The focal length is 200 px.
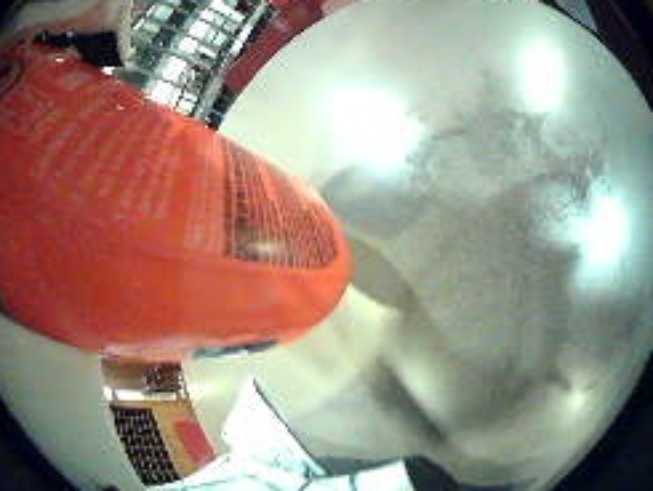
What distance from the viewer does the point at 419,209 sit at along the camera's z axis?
11.9 cm

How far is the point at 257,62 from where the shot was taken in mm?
542

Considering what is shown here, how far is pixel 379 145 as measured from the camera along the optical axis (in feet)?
0.460

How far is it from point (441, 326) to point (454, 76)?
0.167 metres

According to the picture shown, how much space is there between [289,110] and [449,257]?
26.1cm

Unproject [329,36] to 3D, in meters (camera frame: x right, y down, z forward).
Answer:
(0.009, -0.299, 0.194)

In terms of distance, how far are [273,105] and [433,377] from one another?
15.00 inches

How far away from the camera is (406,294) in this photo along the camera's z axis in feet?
0.397

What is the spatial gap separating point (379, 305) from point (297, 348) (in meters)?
0.094

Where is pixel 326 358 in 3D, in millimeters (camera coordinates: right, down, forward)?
(1, 92, 155)

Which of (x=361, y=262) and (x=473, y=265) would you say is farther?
(x=361, y=262)

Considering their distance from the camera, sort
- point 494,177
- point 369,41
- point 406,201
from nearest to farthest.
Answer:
point 494,177
point 406,201
point 369,41

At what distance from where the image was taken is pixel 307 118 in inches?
8.05

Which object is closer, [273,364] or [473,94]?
[473,94]

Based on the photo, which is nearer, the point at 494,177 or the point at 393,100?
the point at 494,177

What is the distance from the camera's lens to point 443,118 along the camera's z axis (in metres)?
0.107

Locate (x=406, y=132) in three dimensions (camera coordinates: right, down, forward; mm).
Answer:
(60, -80, 126)

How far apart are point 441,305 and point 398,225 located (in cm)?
5.6

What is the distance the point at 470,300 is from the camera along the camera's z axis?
0.314 feet

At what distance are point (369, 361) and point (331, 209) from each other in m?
0.120

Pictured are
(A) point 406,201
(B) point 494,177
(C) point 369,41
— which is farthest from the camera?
(C) point 369,41

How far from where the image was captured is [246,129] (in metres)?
0.333

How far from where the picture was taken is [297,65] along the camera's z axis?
240mm
